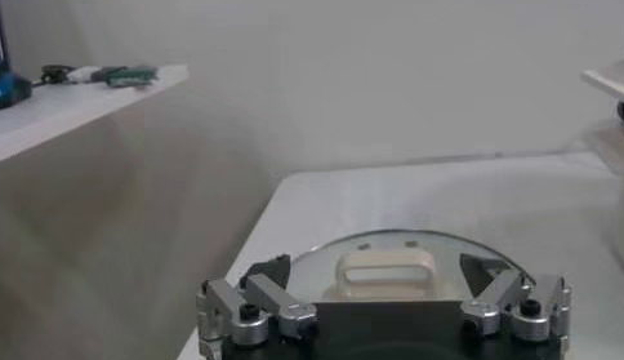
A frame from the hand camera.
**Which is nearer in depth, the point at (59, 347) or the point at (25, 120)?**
That would be the point at (25, 120).

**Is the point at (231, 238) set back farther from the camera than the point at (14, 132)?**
yes

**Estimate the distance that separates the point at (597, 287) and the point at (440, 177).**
I'd say 285 mm.

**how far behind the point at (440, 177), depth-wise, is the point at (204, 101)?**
Roughly 95 mm farther from the camera.

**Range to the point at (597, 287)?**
The camera is 368 mm from the point at (597, 287).

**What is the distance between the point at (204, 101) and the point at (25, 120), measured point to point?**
Somewhere around 353 mm.

